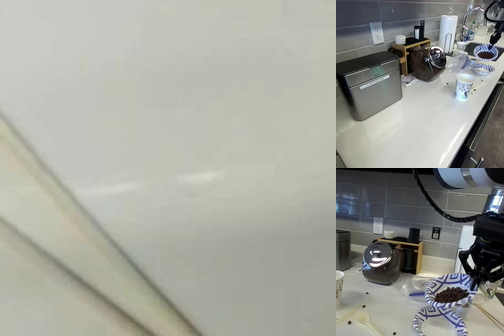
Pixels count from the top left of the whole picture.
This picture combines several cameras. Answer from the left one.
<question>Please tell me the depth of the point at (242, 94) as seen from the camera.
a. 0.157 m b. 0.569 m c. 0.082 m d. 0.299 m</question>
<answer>d</answer>
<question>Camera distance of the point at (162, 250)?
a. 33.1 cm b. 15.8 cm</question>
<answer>a</answer>
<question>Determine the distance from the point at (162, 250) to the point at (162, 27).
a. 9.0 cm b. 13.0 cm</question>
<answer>a</answer>
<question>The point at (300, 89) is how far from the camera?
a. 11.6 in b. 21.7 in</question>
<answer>a</answer>
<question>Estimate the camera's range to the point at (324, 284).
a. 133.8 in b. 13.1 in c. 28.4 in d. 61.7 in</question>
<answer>b</answer>
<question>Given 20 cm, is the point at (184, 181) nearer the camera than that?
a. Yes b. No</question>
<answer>b</answer>
